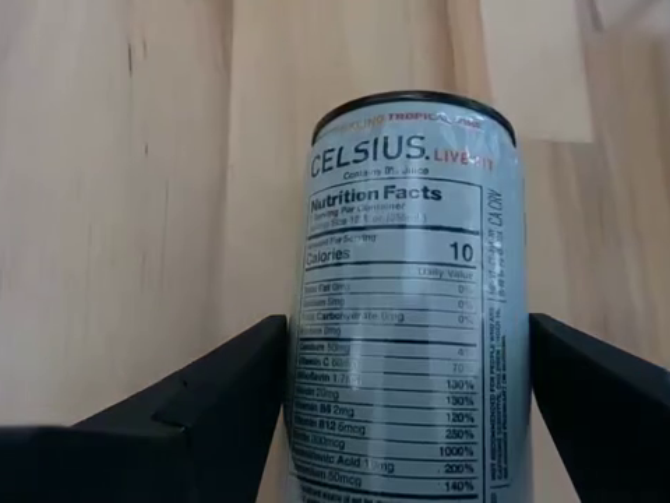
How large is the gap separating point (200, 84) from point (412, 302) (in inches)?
4.04

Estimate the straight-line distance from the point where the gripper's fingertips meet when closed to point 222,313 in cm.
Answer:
5.5

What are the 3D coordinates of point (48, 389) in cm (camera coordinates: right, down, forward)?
(-7.4, 3.6, 12.2)

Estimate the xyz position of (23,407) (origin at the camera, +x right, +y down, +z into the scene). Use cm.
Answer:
(-7.9, 4.0, 12.1)

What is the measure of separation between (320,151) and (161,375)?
0.246ft

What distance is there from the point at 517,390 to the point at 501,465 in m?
0.014

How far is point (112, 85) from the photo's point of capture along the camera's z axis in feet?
0.461

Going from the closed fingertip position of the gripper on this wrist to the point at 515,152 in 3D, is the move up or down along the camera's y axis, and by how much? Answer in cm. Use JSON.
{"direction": "up", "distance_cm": 4.2}

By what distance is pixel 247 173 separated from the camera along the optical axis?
5.50 inches

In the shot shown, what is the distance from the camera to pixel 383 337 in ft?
0.272

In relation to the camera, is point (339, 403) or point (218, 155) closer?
point (339, 403)

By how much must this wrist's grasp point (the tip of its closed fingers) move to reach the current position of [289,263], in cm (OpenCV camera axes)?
(-3.2, -1.6, 2.8)

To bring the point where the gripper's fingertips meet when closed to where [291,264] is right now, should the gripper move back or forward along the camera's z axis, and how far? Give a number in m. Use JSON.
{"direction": "forward", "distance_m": 0.028}

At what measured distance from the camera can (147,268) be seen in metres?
0.131

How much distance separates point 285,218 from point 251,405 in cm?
6.7

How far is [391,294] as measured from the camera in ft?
0.276

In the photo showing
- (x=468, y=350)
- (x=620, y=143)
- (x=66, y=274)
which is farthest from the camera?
(x=620, y=143)

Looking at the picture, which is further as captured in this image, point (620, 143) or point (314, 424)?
point (620, 143)

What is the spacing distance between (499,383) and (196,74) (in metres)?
0.125

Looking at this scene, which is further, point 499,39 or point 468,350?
point 499,39

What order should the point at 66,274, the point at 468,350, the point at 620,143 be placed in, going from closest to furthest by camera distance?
the point at 468,350, the point at 66,274, the point at 620,143

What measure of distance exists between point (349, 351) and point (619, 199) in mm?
125

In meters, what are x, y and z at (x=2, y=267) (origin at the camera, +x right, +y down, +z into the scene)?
(-0.089, 0.004, 0.127)

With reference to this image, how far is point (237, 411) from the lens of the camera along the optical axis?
0.249 ft

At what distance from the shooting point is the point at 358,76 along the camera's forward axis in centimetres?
15.1

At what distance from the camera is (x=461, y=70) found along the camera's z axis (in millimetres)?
156

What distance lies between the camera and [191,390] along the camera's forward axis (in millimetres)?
70
